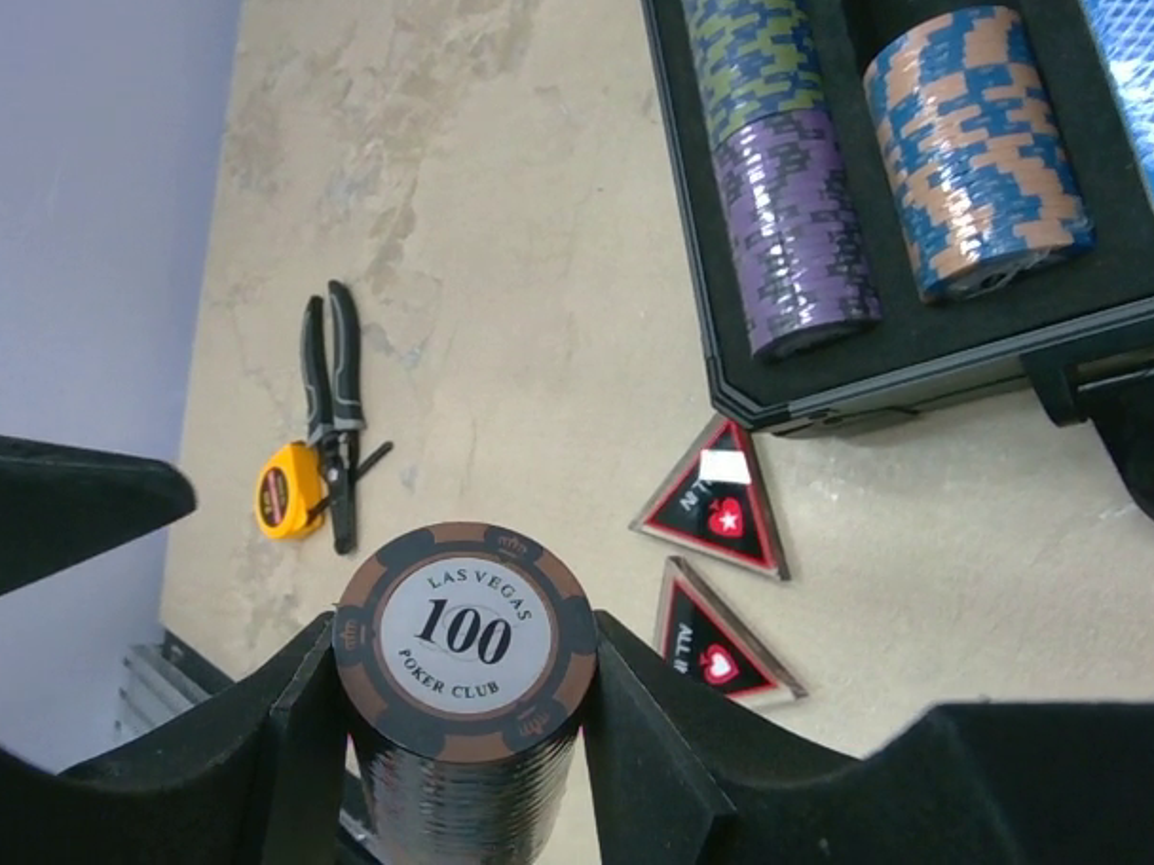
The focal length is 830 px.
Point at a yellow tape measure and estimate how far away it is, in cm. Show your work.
Position in the image: (289, 477)
Edge pixels: (289, 444), (289, 537)
Span in pixels = 537 - 444 = 93 px
Actual span ≈ 6.1 cm
Depth = focal length · actual span / span in pixels = 830 · 6.1 / 93 = 54.4 cm
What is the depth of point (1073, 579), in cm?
23.4
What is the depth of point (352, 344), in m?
0.52
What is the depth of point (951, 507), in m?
0.26
